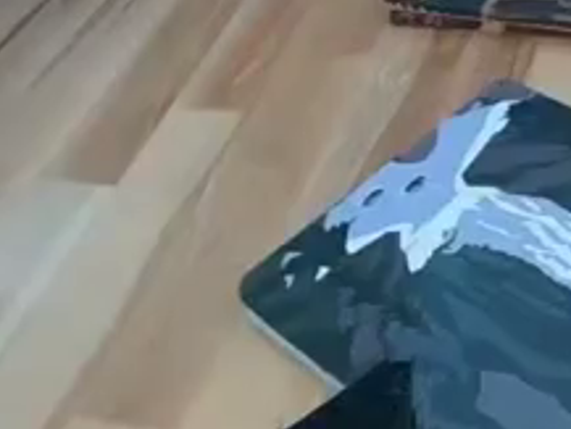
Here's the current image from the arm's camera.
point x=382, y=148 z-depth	36 cm.
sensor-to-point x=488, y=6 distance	40 cm.
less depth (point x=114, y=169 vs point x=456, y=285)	Point x=456, y=285.
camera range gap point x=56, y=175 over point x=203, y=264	7 cm.
